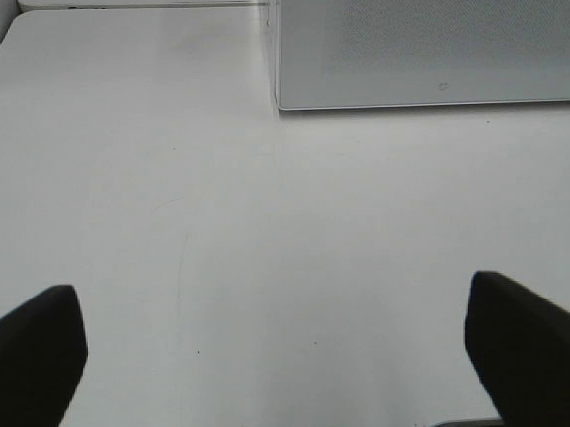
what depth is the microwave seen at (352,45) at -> About 48.7 cm.
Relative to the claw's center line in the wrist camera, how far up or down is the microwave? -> Target offset 4.5 cm up.
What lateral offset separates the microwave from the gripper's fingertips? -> Looks like 8.1 cm right.
